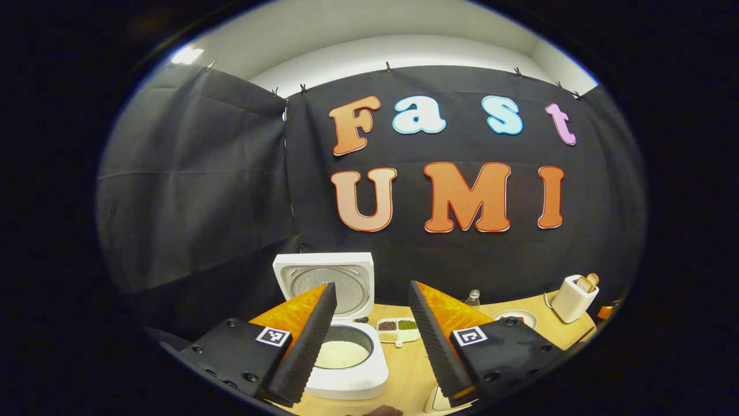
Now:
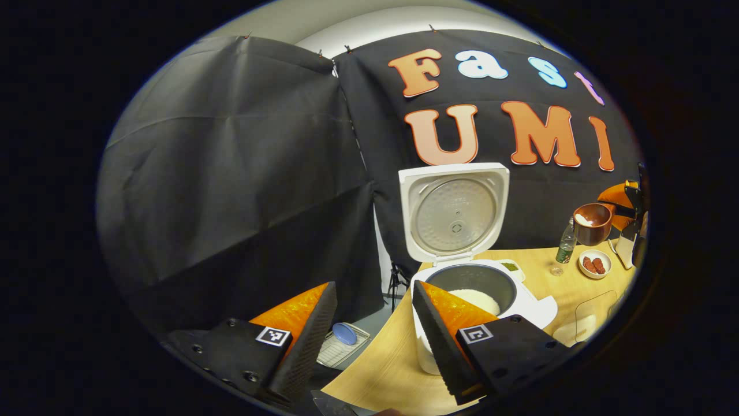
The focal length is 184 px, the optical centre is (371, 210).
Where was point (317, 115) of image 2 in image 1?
[251, 169]
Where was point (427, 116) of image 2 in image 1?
[350, 178]
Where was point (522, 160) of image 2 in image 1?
[437, 228]
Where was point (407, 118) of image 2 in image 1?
[333, 178]
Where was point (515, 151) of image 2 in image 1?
[429, 219]
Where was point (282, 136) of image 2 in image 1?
[215, 193]
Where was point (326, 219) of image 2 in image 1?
[249, 267]
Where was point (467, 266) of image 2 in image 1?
[346, 327]
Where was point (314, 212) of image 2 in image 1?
[239, 262]
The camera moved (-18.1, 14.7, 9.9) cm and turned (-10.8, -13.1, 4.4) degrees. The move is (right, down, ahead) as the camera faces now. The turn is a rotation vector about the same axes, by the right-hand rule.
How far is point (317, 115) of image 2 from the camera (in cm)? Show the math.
In image 1: (251, 169)
Lens distortion: too large to triangulate
Depth ≈ 69.2 cm
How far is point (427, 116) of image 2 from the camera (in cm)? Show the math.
In image 1: (350, 178)
Lens distortion: too large to triangulate
Depth ≈ 70.3 cm
